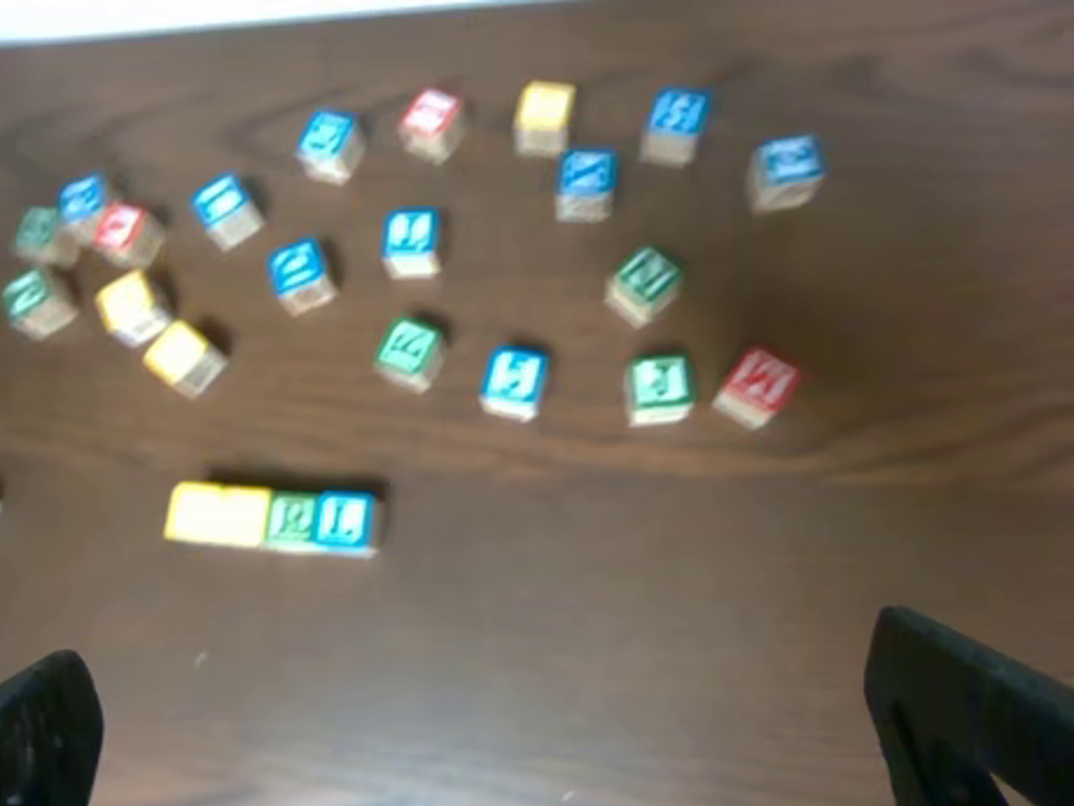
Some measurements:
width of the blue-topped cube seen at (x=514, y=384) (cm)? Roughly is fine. 3 cm
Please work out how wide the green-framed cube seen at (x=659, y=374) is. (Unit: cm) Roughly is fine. 4 cm
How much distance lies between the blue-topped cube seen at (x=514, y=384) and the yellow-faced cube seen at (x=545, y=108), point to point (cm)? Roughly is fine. 19 cm
